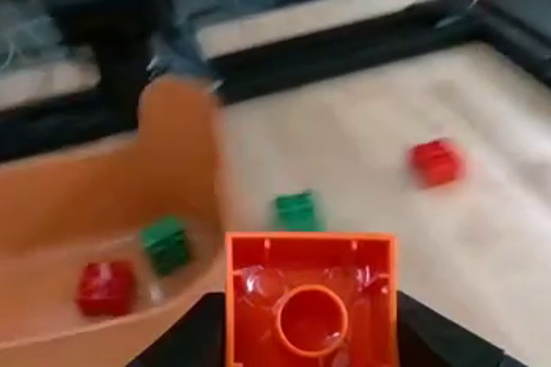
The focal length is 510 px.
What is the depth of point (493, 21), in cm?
54.1
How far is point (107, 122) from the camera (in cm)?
48.3
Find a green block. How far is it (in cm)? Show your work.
Position in the image: (162, 238)
Edge pixels: (156, 223), (178, 268)
Size in pixels = sqrt((178 - 156)**2 + (268 - 223)**2) = 50 px
True size ~ 3.5 cm
Distance = focal length * true size / size in pixels = 510 * 3.5 / 50 = 35.7 cm
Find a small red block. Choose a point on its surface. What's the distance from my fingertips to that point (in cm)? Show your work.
Where the fingertips would meet: at (311, 312), depth ~ 10.9 cm
Small red block: at (106, 287), depth ~ 33.4 cm
Forward = object depth - fingertip depth = 33.4 - 10.9 = 22.5 cm
Right of the fingertips ~ -11.2 cm
Down from the fingertips ~ 2.2 cm
Distance = sqrt(forward**2 + right**2 + down**2) = sqrt(22.5**2 + (-11.2)**2 + 2.2**2) = 25.2 cm
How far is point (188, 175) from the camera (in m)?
0.353
